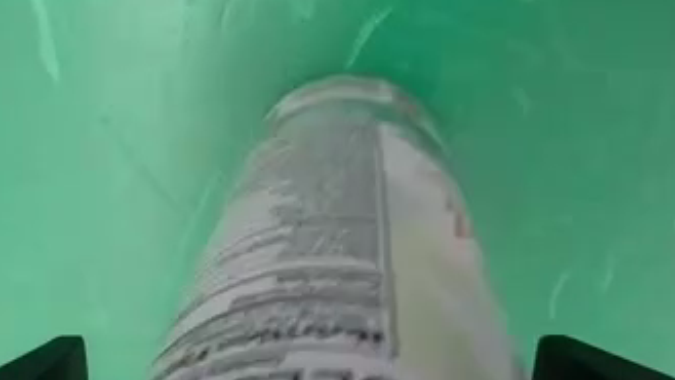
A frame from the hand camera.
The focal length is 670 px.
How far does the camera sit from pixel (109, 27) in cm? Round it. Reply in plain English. From the lens, pixel (109, 27) is about 20 cm away.
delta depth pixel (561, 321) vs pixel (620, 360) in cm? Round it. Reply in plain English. The difference in camera distance, pixel (561, 321) minus pixel (620, 360), is 13 cm.
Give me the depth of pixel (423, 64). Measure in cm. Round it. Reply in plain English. Looking through the camera, pixel (423, 64) is about 20 cm away.
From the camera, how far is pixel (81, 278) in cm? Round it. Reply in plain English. The depth of pixel (81, 278) is 23 cm.
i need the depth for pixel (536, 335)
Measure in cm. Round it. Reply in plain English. The distance between the lens and pixel (536, 335) is 24 cm.
